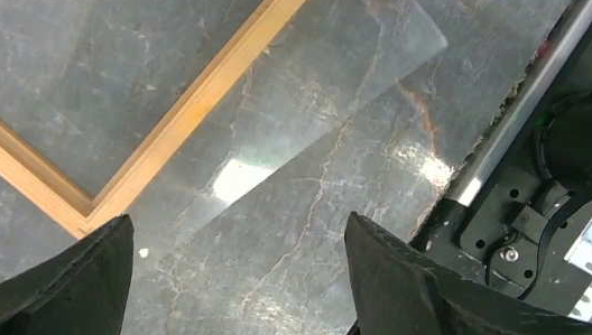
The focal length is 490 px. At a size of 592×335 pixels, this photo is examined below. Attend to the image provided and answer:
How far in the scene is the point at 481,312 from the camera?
8.1cm

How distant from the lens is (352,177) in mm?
332

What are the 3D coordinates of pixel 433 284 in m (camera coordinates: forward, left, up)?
(0.096, -0.026, -0.022)

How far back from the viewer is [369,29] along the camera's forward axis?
322 millimetres

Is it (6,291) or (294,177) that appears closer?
(6,291)

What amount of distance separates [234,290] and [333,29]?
18.7cm

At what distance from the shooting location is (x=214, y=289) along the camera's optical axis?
0.330 metres

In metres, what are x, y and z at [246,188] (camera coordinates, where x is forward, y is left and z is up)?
(0.325, 0.034, -0.014)

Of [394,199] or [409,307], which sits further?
[394,199]

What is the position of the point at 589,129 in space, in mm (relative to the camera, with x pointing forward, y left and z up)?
(288, -163, 21)

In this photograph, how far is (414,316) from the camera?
95mm

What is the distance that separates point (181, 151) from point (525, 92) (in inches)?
9.14

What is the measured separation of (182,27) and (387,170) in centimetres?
16.5

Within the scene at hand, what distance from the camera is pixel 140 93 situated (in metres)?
0.310

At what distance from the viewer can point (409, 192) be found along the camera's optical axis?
338mm

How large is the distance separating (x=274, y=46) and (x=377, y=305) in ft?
0.755

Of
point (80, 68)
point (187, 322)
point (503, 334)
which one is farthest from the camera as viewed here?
point (187, 322)

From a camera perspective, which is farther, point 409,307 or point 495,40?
point 495,40

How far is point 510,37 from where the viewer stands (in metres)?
0.334

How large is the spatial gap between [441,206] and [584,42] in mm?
140

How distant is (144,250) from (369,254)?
0.765 ft

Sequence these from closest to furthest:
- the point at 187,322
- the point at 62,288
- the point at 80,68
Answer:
the point at 62,288 < the point at 80,68 < the point at 187,322

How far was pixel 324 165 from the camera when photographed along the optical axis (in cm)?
32.9
